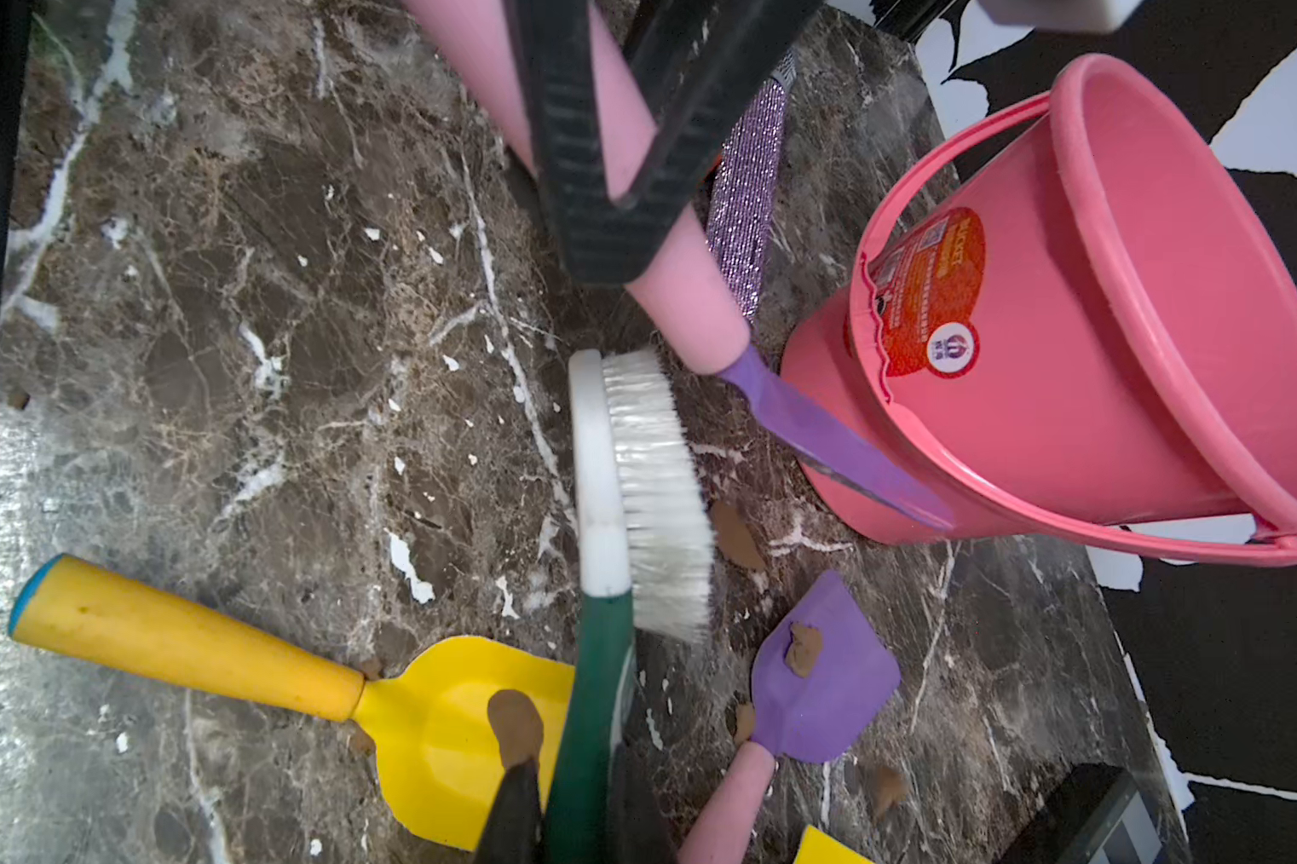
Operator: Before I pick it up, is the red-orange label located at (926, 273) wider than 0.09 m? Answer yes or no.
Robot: No
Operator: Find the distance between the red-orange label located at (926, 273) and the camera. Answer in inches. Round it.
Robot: 11 in
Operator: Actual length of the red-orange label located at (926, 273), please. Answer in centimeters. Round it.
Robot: 7 cm
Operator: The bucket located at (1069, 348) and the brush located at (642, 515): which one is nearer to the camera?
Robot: The brush
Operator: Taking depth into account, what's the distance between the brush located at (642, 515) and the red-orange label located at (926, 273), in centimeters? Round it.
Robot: 24 cm
